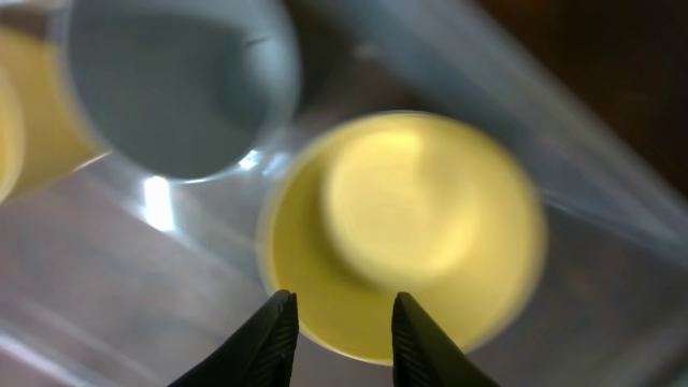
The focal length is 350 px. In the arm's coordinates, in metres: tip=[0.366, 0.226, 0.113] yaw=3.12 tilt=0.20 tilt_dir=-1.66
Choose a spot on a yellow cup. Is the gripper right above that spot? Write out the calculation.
Yellow cup: at (46, 146)
Where the gripper would land: (339, 210)
Offset right in the picture ≈ -0.119 m
Offset up in the picture ≈ 0.041 m
Picture right, in the arm's axes = (cos(yaw), sin(yaw)) = (cos(3.12), sin(3.12)) = (-1.000, 0.022)
Picture up, in the arm's axes = (-sin(yaw), cos(yaw)) = (-0.022, -1.000)
Move = offset right · picture right + offset up · picture up = -0.119 · (-1.000, 0.022) + 0.041 · (-0.022, -1.000) = (0.118, -0.044) m
Target = tip + move = (0.366, 0.226) + (0.118, -0.044) = (0.484, 0.182) m
Length of the move = √(0.118² + (-0.044)²) = 0.126 m
Lined up (within 0.02 m)? 0.126 ≥ 0.02, so no
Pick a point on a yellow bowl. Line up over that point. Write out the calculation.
Yellow bowl: at (404, 210)
Where the gripper would land: (339, 210)
Offset right in the picture ≈ 0.038 m
Offset up in the picture ≈ 0.001 m
Picture right, in the arm's axes = (cos(yaw), sin(yaw)) = (cos(3.12), sin(3.12)) = (-1.000, 0.022)
Picture up, in the arm's axes = (-sin(yaw), cos(yaw)) = (-0.022, -1.000)
Move = offset right · picture right + offset up · picture up = 0.038 · (-1.000, 0.022) + 0.001 · (-0.022, -1.000) = (-0.038, 0.000) m
Target = tip + move = (0.366, 0.226) + (-0.038, 0.000) = (0.328, 0.226) m
Length of the move = √((-0.038)² + 0.000²) = 0.038 m
Lined up before moving (within 0.02 m)? 0.038 ≥ 0.02, so no
